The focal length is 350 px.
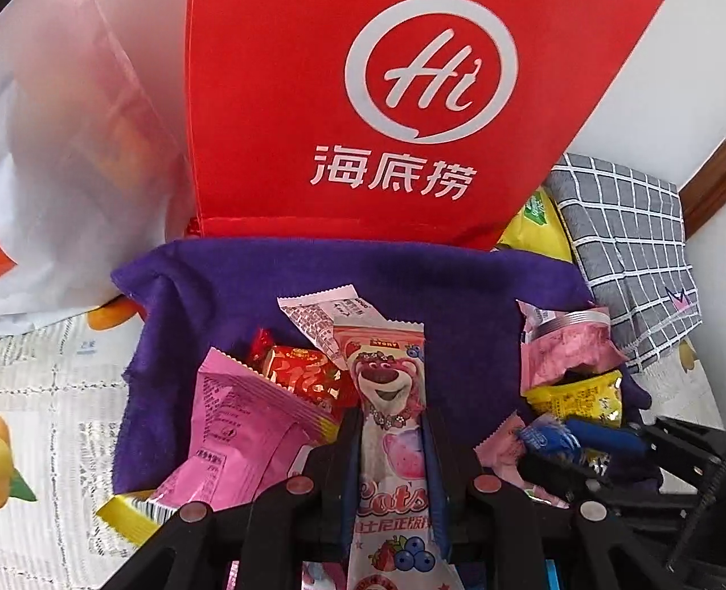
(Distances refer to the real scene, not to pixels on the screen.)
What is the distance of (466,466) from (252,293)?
16.9cm

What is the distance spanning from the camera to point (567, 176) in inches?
11.28

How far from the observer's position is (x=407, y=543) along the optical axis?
0.08m

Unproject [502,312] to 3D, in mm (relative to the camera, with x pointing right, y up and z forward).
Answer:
(108, -13, 258)

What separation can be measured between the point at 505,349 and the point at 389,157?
0.16 meters

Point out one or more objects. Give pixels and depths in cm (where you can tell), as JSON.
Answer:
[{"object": "red candy", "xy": [306, 379], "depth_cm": 17.4}, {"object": "red paper bag", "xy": [397, 77], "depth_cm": 13.8}, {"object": "long pink bear snack bar", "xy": [397, 447], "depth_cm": 9.9}, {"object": "pink pack", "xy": [243, 424], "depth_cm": 12.1}, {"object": "white Miniso bag", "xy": [44, 134]}, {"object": "purple cloth", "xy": [442, 299], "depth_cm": 25.2}]

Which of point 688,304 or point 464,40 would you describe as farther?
point 688,304

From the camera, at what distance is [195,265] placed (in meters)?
0.19

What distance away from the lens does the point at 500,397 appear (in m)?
0.22

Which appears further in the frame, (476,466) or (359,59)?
(359,59)

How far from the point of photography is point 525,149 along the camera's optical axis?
184 millimetres

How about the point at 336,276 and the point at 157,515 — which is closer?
the point at 157,515

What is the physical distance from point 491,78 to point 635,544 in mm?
187

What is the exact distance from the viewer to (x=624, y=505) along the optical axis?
0.09 metres

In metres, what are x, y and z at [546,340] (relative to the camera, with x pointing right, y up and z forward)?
(0.131, -0.031, 0.225)

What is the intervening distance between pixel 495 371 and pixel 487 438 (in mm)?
51

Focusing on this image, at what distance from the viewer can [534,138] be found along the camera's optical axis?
17.6 centimetres

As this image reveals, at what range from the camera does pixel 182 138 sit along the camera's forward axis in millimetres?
208
